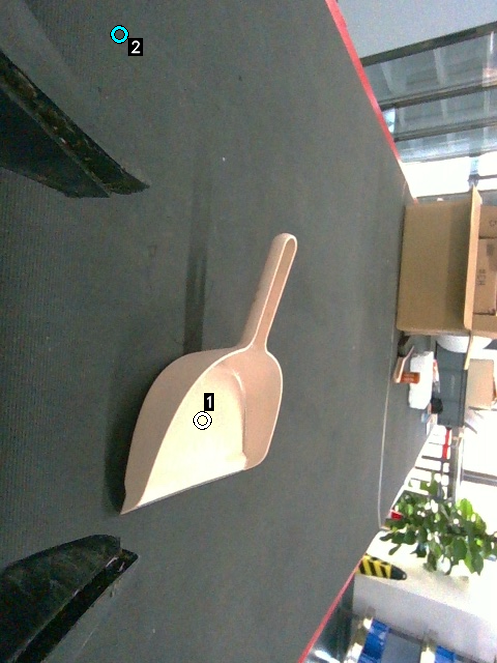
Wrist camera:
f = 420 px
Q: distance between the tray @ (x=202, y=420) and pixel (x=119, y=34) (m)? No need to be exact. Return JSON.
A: {"result_m": 0.37}
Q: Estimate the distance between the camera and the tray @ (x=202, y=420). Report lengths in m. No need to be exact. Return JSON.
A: {"result_m": 0.47}
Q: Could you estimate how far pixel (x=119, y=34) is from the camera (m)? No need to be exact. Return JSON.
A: {"result_m": 0.34}
